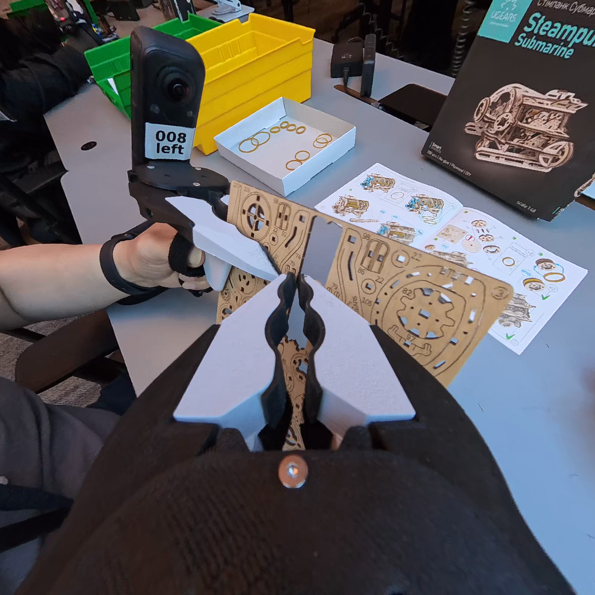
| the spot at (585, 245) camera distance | 29.8 centimetres |
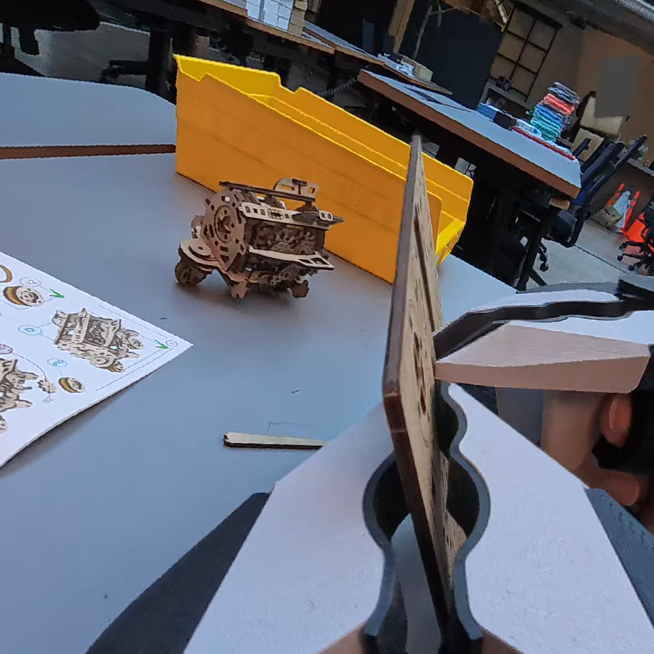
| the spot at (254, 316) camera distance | 42.6 centimetres |
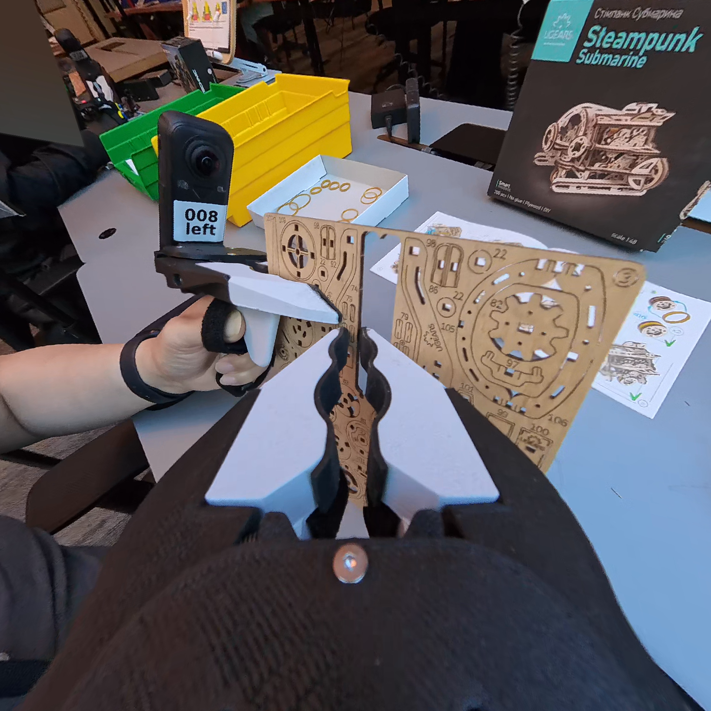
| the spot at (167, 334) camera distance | 21.2 centimetres |
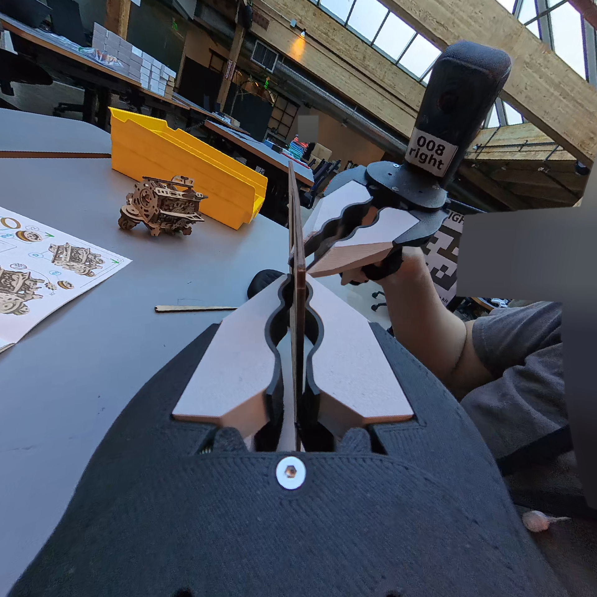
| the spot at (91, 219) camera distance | 33.4 centimetres |
